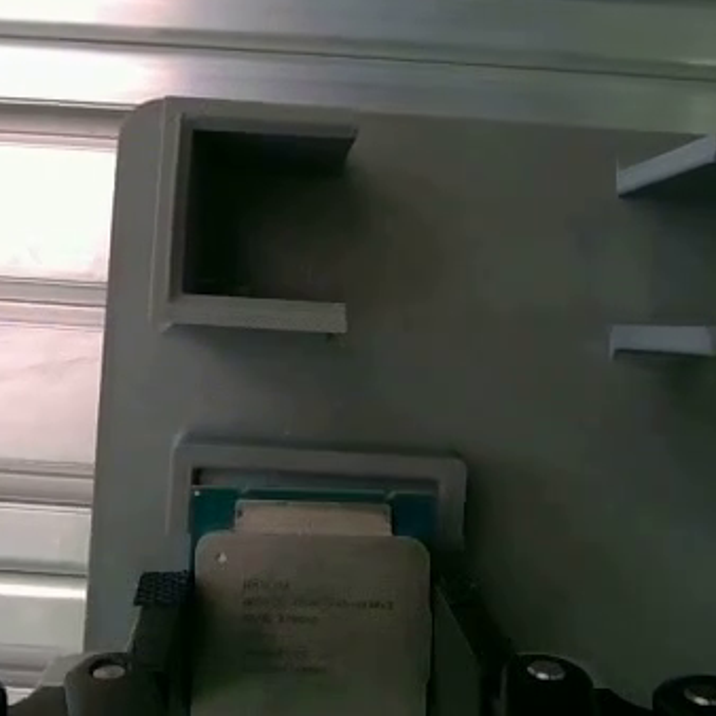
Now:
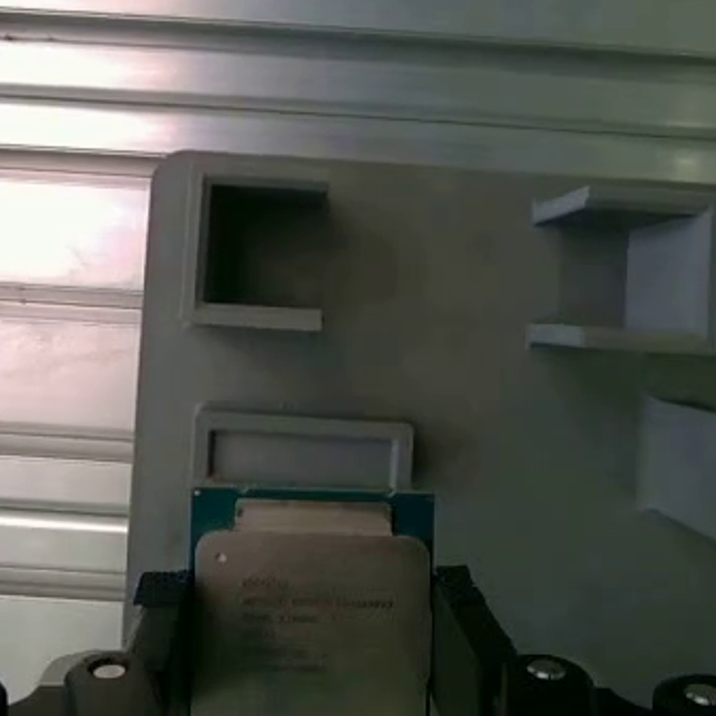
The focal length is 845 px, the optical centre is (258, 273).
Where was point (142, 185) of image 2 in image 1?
[110, 145]
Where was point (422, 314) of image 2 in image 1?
[474, 313]
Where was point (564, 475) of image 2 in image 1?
[661, 526]
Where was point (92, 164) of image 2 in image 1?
[44, 119]
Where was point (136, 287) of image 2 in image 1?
[100, 277]
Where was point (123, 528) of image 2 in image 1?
[80, 592]
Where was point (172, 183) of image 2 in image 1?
[146, 136]
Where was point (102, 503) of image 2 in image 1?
[52, 560]
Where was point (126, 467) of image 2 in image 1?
[83, 512]
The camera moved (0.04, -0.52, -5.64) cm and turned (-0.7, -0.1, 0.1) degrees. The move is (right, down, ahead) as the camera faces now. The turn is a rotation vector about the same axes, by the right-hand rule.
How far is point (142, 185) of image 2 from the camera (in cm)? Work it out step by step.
Same point in image 1: (110, 145)
Lens distortion: small
Corrected for the turn = (110, 145) rotated by (0.7, 0.1, -0.1) degrees = (111, 135)
Shift in y = 135 - 185 = -50 px
Pixels from centre = 135 - 273 = -138 px
Depth = (focal length × move down - pixels from centre × move ahead) / shift = (845 × (-0.52) - (-138) × (-5.64)) / (-50) = (-439.4 - 778.32) / (-50) = -1217.72 / (-50) = 24.4 cm
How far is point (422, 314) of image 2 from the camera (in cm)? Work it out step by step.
Same point in image 1: (474, 313)
Lens distortion: small
Corrected for the turn = (474, 313) rotated by (0.7, 0.1, -0.1) degrees = (476, 302)
Shift in x = 476 - 422 = 54 px
Pixels from centre = 476 - 258 = 218 px
Depth = (focal length × move right - pixels from centre × move ahead) / shift = (845 × 0.04 - 218 × (-5.64)) / 54 = (33.8 - (-1229.52)) / 54 = 1263.32 / 54 = 23.4 cm
